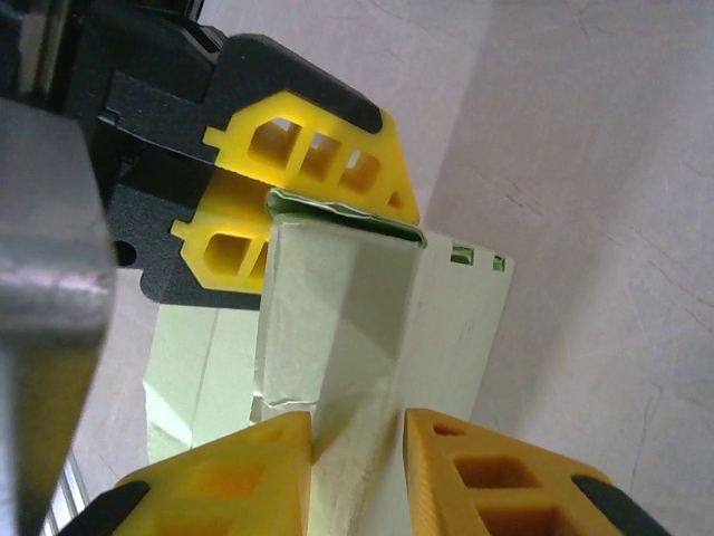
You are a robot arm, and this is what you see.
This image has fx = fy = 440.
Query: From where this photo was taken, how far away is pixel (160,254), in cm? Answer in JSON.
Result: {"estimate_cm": 10.1}
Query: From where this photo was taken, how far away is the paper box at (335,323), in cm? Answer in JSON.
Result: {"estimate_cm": 9.2}
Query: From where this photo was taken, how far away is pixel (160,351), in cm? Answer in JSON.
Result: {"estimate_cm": 26.7}
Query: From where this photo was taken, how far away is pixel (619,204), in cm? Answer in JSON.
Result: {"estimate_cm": 15.1}
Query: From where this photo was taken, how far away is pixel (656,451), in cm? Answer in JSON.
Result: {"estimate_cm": 14.3}
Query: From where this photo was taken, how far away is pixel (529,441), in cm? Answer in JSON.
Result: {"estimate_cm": 16.2}
